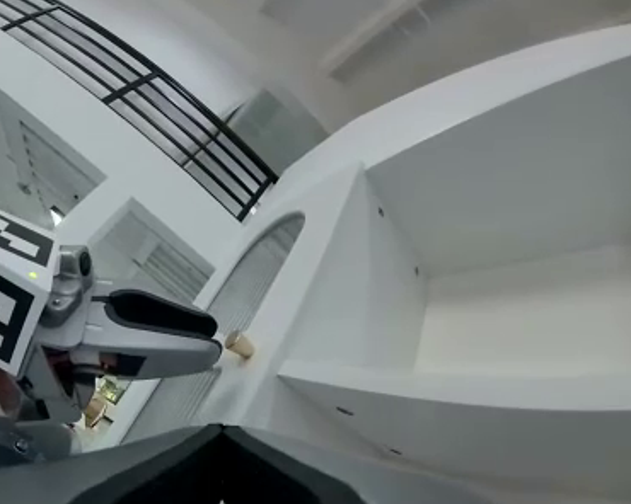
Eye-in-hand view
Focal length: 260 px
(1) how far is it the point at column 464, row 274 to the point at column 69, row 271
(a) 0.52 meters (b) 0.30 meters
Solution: a
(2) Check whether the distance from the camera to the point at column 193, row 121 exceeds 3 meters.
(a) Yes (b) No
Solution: b
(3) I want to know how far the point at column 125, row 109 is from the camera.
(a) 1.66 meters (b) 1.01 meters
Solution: a
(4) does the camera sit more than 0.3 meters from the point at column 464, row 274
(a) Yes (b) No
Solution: a
